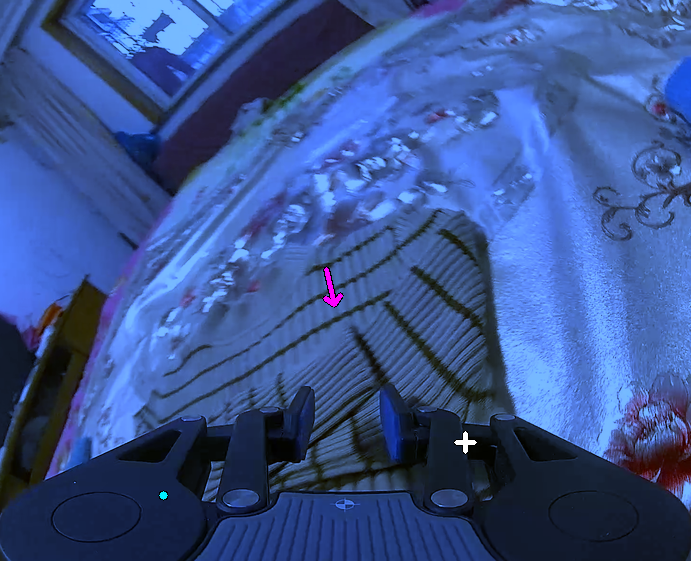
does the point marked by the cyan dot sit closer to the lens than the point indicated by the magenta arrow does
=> Yes.
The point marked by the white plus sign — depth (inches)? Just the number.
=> 3.2
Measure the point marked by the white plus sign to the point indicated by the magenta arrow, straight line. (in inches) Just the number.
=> 7.0
